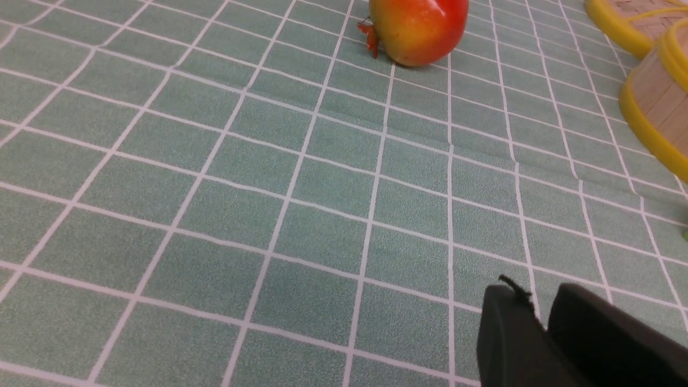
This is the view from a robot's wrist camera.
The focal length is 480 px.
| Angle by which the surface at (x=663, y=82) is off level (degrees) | 86 |
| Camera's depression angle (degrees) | 45 |
